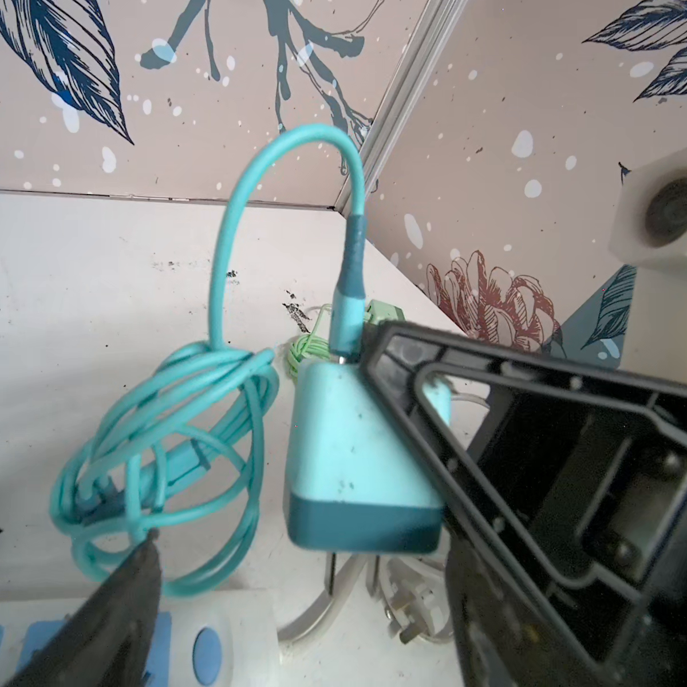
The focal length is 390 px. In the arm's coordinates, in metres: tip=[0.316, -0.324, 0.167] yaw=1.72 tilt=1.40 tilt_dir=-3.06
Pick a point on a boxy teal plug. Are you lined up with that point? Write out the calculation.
Boxy teal plug: at (352, 453)
Going straight down, the gripper lands at: (300, 554)
Error right in the picture ~ 0.004 m
Error up in the picture ~ 0.014 m
Picture right, in the arm's axes = (cos(yaw), sin(yaw)) = (cos(1.72), sin(1.72)) = (-0.149, 0.989)
Picture up, in the arm's axes = (-sin(yaw), cos(yaw)) = (-0.989, -0.149)
Move = error right * picture right + error up * picture up = 0.004 * (-0.149, 0.989) + 0.014 * (-0.989, -0.149) = (-0.014, 0.002) m
New position = tip + move = (0.316, -0.324) + (-0.014, 0.002) = (0.302, -0.322) m
Distance to move = sqrt((-0.014)**2 + 0.002**2) = 0.014 m
Lined up (within 0.02 m)? 0.014 < 0.02, so yes
